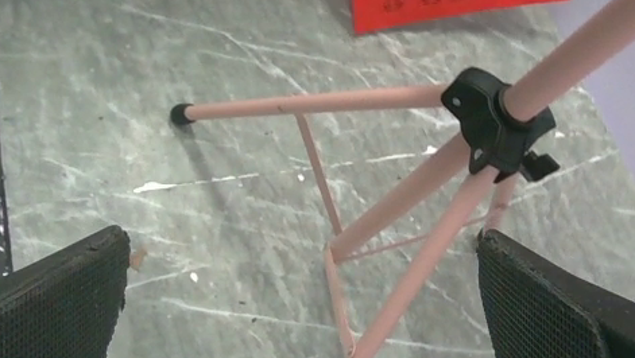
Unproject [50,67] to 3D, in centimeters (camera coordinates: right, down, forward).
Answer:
(-24.0, -10.0, 52.4)

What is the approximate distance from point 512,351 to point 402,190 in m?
0.278

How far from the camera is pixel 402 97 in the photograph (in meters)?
0.342

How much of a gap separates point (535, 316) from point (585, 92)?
2.499ft

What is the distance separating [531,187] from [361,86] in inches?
9.04

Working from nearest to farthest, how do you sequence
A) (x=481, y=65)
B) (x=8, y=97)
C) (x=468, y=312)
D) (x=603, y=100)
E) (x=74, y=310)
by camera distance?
(x=74, y=310) → (x=8, y=97) → (x=468, y=312) → (x=481, y=65) → (x=603, y=100)

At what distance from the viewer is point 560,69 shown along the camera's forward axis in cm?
26.6

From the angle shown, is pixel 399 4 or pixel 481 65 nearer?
pixel 399 4

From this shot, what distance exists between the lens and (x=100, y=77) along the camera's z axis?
538 millimetres

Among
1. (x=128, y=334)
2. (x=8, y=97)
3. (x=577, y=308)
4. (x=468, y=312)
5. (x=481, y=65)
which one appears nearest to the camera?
(x=577, y=308)

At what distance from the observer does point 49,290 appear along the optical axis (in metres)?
0.108

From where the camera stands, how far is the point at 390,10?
2.219 ft

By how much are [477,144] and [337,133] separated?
30.6 cm

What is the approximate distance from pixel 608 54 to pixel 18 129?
0.449 m

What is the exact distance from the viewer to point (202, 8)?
0.610 meters

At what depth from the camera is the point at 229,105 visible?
474mm

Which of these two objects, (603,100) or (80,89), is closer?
(80,89)

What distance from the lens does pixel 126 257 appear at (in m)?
0.152

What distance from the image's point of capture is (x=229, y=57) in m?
0.598

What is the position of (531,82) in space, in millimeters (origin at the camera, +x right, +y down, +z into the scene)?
(104, -47, 281)

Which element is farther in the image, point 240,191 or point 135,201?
point 240,191

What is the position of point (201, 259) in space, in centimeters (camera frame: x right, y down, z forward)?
(-9.9, 6.8, 50.2)

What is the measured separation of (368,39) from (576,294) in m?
0.608
